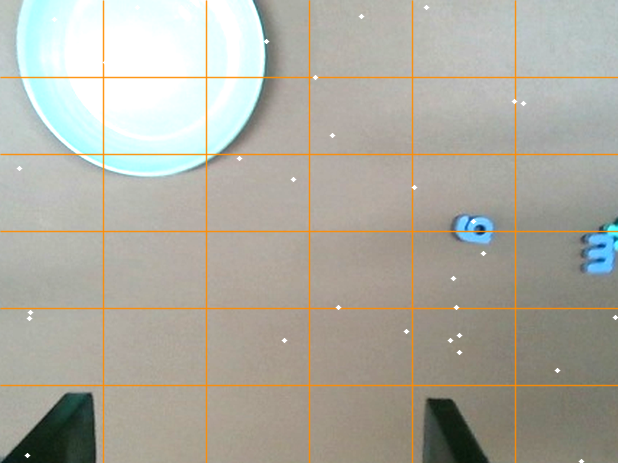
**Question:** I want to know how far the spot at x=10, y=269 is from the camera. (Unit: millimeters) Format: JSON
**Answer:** {"answer_mm": 507}

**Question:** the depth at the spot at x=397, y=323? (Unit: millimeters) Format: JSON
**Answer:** {"answer_mm": 539}

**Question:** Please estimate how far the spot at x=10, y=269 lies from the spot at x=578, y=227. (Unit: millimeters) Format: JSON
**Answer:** {"answer_mm": 527}

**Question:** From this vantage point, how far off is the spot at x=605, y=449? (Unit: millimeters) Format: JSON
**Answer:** {"answer_mm": 582}

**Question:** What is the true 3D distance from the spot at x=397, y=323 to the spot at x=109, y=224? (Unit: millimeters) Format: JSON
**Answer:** {"answer_mm": 283}

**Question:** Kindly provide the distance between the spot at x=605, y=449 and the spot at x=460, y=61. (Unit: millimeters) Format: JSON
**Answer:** {"answer_mm": 419}

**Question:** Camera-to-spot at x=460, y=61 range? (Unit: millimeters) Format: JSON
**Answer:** {"answer_mm": 488}

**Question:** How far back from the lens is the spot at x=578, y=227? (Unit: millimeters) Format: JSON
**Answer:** {"answer_mm": 529}

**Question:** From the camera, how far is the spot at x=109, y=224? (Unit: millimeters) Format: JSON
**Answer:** {"answer_mm": 504}

